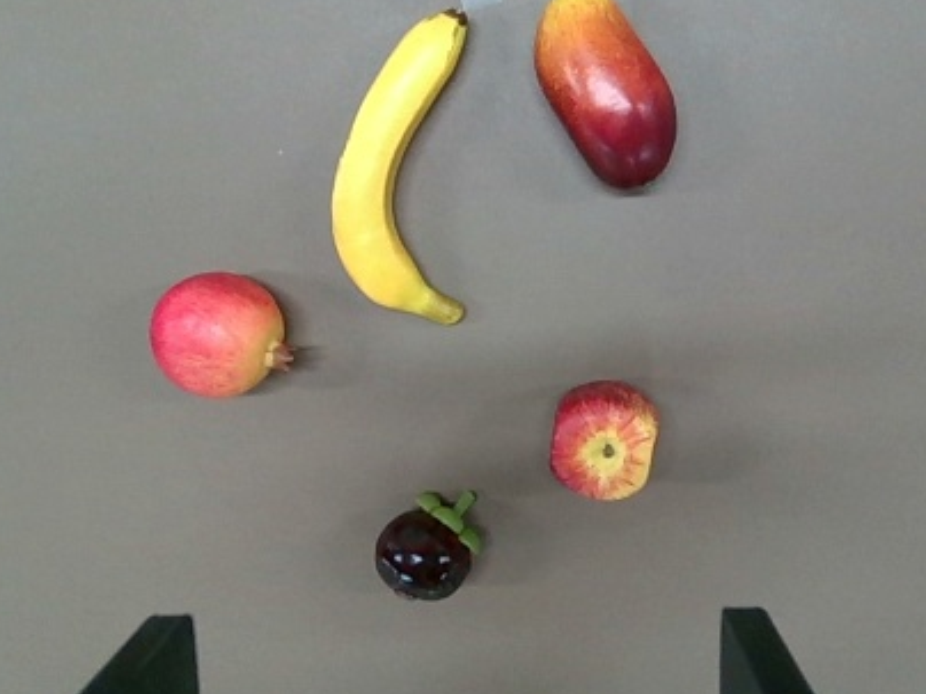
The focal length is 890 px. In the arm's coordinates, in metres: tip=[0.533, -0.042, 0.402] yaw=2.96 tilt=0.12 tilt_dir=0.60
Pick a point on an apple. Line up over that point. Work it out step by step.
Apple: pixel (608, 422)
Where the gripper would land: (558, 284)
Gap right in the image ≈ 0.032 m
Gap up in the image ≈ -0.072 m
Image right, in the arm's axes = (cos(yaw), sin(yaw)) = (cos(2.96), sin(2.96)) = (-0.984, 0.181)
Image up, in the arm's axes = (-sin(yaw), cos(yaw)) = (-0.181, -0.984)
Move = gap right * image right + gap up * image up = 0.032 * (-0.984, 0.181) + (-0.072) * (-0.181, -0.984) = (-0.018, 0.077) m
New position = tip + move = (0.533, -0.042) + (-0.018, 0.077) = (0.515, 0.035) m
Length of the move = sqrt((-0.018)^2 + 0.077^2) = 0.079 m
Lined up to begin with (within 0.02 m)? 0.079 >= 0.02, so no
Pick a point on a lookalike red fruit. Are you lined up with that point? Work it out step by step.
Lookalike red fruit: pixel (221, 321)
Where the gripper would land: (558, 284)
Gap right in the image ≈ -0.194 m
Gap up in the image ≈ -0.011 m
Image right, in the arm's axes = (cos(yaw), sin(yaw)) = (cos(2.96), sin(2.96)) = (-0.984, 0.181)
Image up, in the arm's axes = (-sin(yaw), cos(yaw)) = (-0.181, -0.984)
Move = gap right * image right + gap up * image up = -0.194 * (-0.984, 0.181) + (-0.011) * (-0.181, -0.984) = (0.193, -0.024) m
New position = tip + move = (0.533, -0.042) + (0.193, -0.024) = (0.726, -0.066) m
Length of the move = sqrt(0.193^2 + (-0.024)^2) = 0.194 m
Lined up (within 0.02 m)? 0.194 >= 0.02, so no
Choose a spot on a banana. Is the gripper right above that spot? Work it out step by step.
Banana: pixel (418, 67)
Where the gripper would land: (558, 284)
Gap right in the image ≈ -0.077 m
Gap up in the image ≈ 0.133 m
Image right, in the arm's axes = (cos(yaw), sin(yaw)) = (cos(2.96), sin(2.96)) = (-0.984, 0.181)
Image up, in the arm's axes = (-sin(yaw), cos(yaw)) = (-0.181, -0.984)
Move = gap right * image right + gap up * image up = -0.077 * (-0.984, 0.181) + 0.133 * (-0.181, -0.984) = (0.052, -0.145) m
New position = tip + move = (0.533, -0.042) + (0.052, -0.145) = (0.585, -0.187) m
Length of the move = sqrt(0.052^2 + (-0.145)^2) = 0.154 m
Lined up (within 0.02 m)? 0.154 >= 0.02, so no
